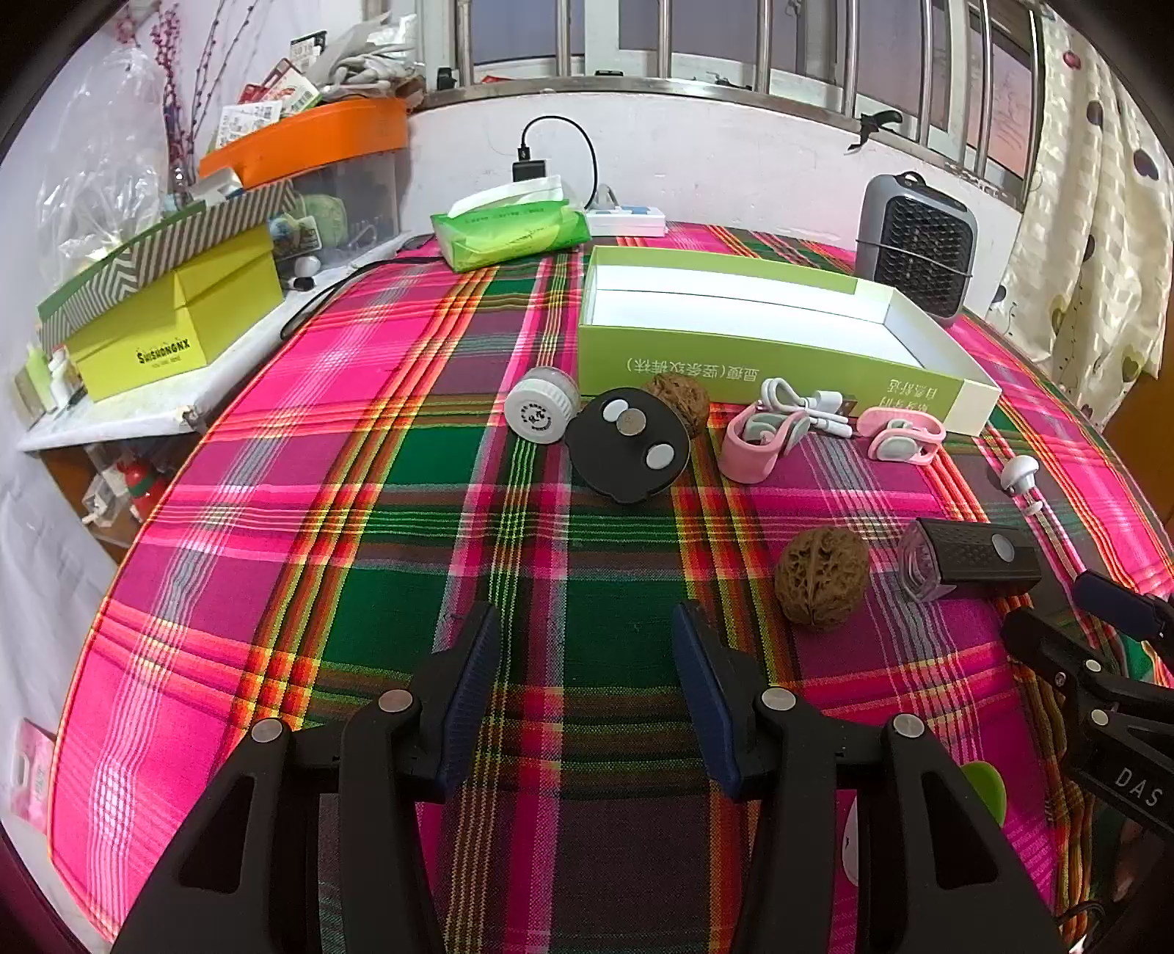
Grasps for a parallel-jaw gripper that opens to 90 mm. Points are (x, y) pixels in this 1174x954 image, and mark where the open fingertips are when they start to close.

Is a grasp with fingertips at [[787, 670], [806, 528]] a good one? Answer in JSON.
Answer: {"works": true}

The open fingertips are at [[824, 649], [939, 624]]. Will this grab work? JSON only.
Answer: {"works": false, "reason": "finger_hits_object"}

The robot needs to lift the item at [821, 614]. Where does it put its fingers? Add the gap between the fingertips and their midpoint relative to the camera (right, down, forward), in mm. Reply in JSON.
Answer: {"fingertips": [[745, 550], [872, 640]], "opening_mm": 50, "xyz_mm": [68, 29, 123]}

